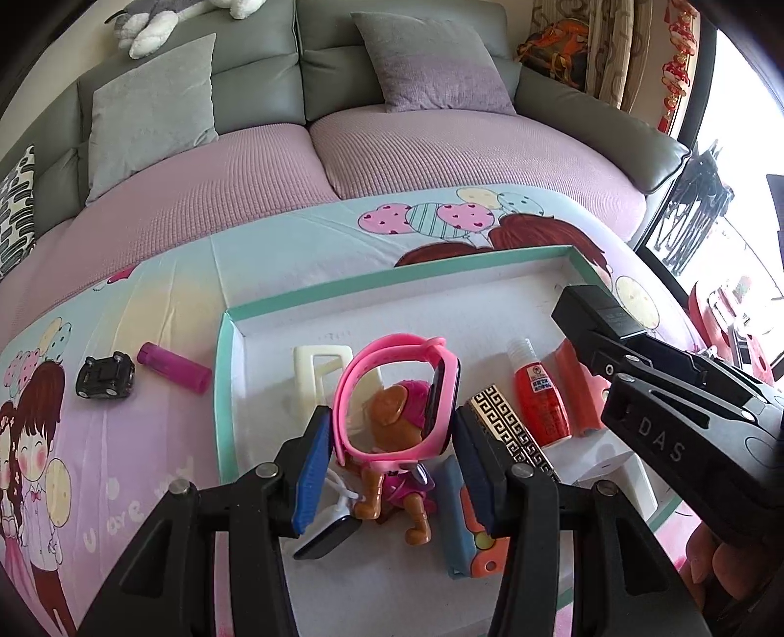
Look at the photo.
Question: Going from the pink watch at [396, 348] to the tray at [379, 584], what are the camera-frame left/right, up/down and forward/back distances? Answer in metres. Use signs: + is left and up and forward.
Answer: 0.008, -0.126, -0.011

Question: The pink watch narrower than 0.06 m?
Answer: Yep.

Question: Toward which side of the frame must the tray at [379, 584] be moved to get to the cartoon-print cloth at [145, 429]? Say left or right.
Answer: left

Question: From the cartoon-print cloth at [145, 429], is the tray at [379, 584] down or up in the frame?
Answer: down

